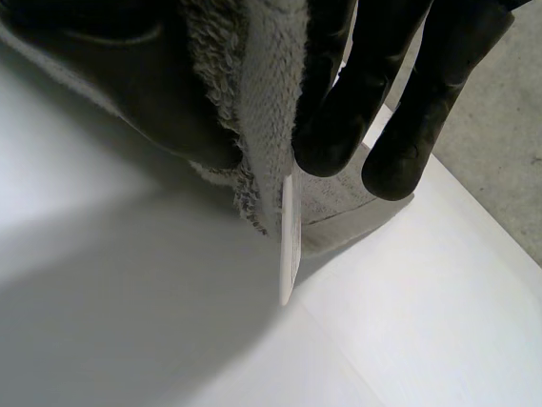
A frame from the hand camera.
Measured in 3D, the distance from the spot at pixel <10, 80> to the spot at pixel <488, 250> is 0.513 m.
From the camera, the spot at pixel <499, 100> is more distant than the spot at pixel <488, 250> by 0.112 m.
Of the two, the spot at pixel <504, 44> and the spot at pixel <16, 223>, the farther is the spot at pixel <504, 44>.
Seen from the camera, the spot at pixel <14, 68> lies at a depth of 0.188 m.
